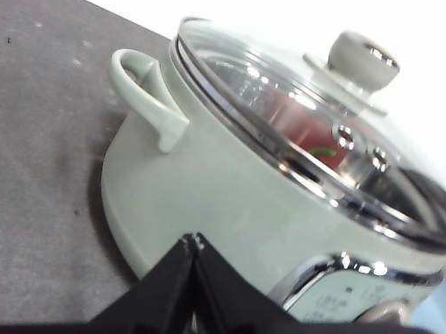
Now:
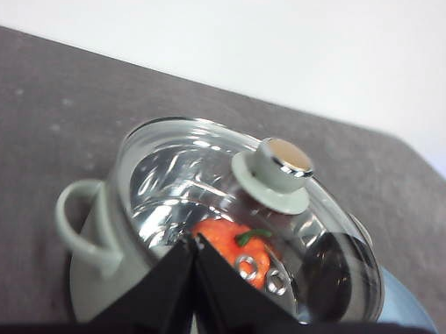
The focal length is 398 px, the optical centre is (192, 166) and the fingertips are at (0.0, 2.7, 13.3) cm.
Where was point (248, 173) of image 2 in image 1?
[325, 66]
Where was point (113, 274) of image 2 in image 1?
[175, 144]
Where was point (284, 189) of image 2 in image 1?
[368, 83]
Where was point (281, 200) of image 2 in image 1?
[362, 96]
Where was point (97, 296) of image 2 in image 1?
[149, 180]
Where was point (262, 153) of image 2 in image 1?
[348, 39]
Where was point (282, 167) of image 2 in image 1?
[372, 51]
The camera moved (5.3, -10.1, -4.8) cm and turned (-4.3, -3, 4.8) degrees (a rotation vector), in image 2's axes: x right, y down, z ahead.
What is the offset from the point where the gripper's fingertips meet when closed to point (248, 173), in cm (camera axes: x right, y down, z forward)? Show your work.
Match in image 1: (325, 66)
Lens distortion: small
With the camera's turn undone = (325, 66) rotated by (4.3, 3, -4.8) degrees = (341, 19)
Parallax in y = 19 - 173 = -154 px
Pixels from centre = 19 - 166 = -147 px
Depth = (focal length × move down - pixels from centre × move ahead) / parallax = (398 × (-10.1) - (-147) × (-4.8)) / (-154) = (-4019.8 - 705.6) / (-154) = -4725.4 / (-154) = 30.7 cm
Right of the camera = (x - centre x) × depth / focal length = (248 - 192) × 30.7 / 398 = 4.3 cm
Down from the camera = (y - centre y) × depth / focal length = (173 - 166) × 30.7 / 398 = 0.5 cm
Offset = (right, down, depth) - fingertips = (4.3, 0.5, 30.7) - (0.0, 2.7, 13.3) = (4.3, -2.2, 17.4) cm
Between the fingers? no
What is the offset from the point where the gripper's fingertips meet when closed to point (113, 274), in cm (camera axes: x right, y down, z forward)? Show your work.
Match in image 1: (175, 144)
Lens distortion: small
With the camera's turn undone = (175, 144) rotated by (4.3, 3, -4.8) degrees = (193, 115)
Parallax in y = 115 - 274 = -159 px
Pixels from centre = 115 - 166 = -51 px
Depth = (focal length × move down - pixels from centre × move ahead) / parallax = (398 × (-10.1) - (-51) × (-4.8)) / (-159) = (-4019.8 - 244.8) / (-159) = -4264.6 / (-159) = 26.8 cm
Right of the camera = (x - centre x) × depth / focal length = (113 - 192) × 26.8 / 398 = -5.3 cm
Down from the camera = (y - centre y) × depth / focal length = (274 - 166) × 26.8 / 398 = 7.3 cm
Offset = (right, down, depth) - fingertips = (-5.3, 7.3, 26.8) - (0.0, 2.7, 13.3) = (-5.3, 4.6, 13.5) cm
Between the fingers? no
